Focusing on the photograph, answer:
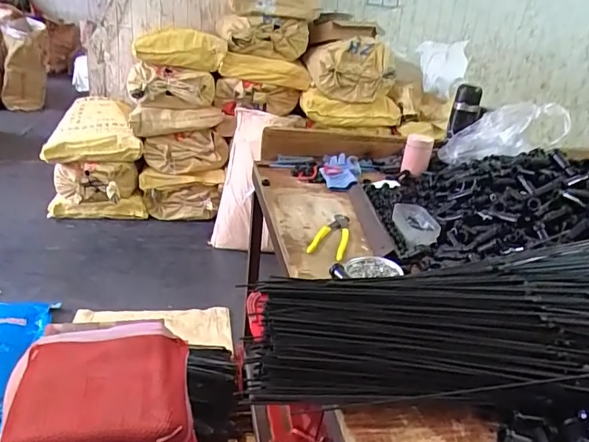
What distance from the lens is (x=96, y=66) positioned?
8.354 ft

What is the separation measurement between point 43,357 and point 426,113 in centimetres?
180.0

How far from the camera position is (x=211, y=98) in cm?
221.5

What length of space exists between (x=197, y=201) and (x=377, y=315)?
1.953 m

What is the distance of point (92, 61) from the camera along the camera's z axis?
2.493m

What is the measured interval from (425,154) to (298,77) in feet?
4.177

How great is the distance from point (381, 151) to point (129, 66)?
1.755 meters

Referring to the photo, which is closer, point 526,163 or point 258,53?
point 526,163

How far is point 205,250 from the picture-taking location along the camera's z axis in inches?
86.22

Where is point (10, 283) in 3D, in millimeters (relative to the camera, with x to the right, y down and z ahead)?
(-1138, 250, 1947)

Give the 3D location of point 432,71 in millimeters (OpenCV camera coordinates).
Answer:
(598, -648, 2100)

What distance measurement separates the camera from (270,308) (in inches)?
21.45

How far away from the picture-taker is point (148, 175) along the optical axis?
231.9 centimetres

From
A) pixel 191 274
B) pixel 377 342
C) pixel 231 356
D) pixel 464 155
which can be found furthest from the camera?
pixel 191 274

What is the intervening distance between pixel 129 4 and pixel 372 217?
2084 millimetres

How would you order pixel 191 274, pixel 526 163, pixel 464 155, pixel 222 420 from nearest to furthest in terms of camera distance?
1. pixel 526 163
2. pixel 464 155
3. pixel 222 420
4. pixel 191 274

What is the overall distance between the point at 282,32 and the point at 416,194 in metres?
1.435

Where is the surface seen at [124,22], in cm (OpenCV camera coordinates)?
(-85.3, -100.1, 244.4)

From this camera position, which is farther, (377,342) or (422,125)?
(422,125)

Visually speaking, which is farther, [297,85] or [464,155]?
[297,85]

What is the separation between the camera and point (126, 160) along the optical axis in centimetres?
228.6

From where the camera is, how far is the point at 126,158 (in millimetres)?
2284

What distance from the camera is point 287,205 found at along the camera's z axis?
102.1 cm
